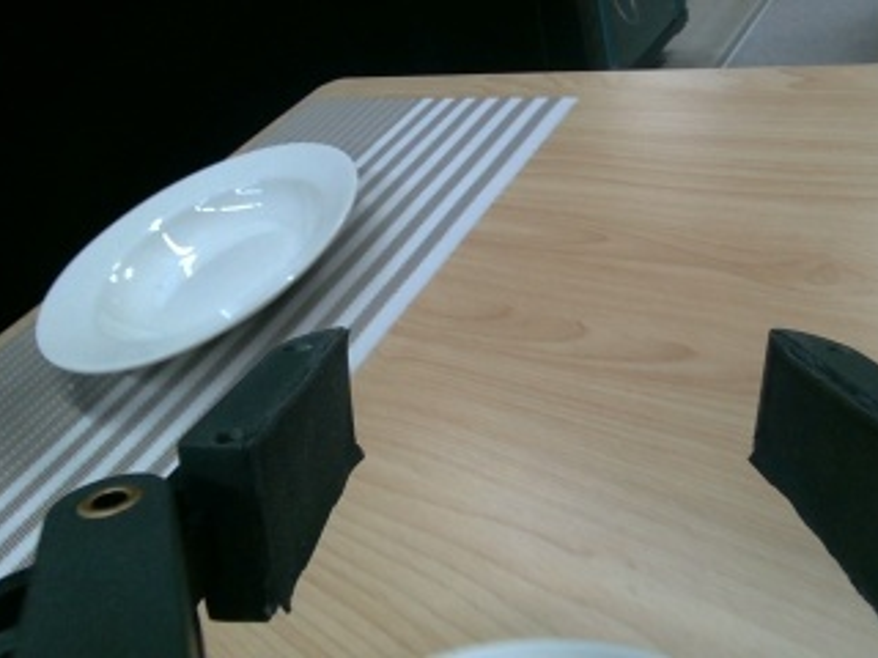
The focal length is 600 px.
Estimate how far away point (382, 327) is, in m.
0.317
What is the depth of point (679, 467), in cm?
21.6
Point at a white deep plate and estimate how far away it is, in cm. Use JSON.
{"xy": [193, 253], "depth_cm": 41.7}
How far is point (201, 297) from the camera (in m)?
0.383
